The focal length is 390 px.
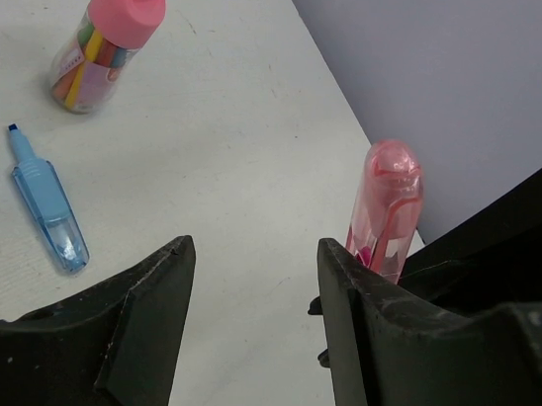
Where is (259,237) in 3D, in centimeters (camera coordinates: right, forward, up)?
(-1.2, 41.7, -3.7)

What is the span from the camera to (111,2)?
237mm

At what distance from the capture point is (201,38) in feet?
1.54

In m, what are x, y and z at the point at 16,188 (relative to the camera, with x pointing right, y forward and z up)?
(-0.182, 0.273, 0.011)

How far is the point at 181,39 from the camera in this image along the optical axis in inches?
17.52

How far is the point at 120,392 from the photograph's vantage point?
0.255 ft

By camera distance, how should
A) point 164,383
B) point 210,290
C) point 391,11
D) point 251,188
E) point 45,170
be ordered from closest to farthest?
point 164,383 < point 45,170 < point 210,290 < point 251,188 < point 391,11

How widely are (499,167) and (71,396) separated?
0.70m

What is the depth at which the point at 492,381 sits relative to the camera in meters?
0.04

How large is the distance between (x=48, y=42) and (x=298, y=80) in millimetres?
350

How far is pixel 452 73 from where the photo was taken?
0.62 meters

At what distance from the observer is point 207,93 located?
1.449 ft

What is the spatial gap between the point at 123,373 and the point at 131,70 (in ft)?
1.18

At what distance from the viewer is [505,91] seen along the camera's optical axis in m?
0.59

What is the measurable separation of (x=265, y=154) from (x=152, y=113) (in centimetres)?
14.7

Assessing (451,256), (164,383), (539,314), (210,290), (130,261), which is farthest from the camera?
(210,290)

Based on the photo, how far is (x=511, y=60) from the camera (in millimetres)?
571

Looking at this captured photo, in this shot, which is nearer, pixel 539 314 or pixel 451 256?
pixel 539 314

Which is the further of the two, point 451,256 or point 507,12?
point 507,12

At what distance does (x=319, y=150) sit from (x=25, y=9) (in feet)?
1.23

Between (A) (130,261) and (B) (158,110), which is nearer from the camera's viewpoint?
(A) (130,261)

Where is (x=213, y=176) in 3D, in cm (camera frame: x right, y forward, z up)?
(-6.0, 40.3, 2.8)

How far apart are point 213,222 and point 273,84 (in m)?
0.25
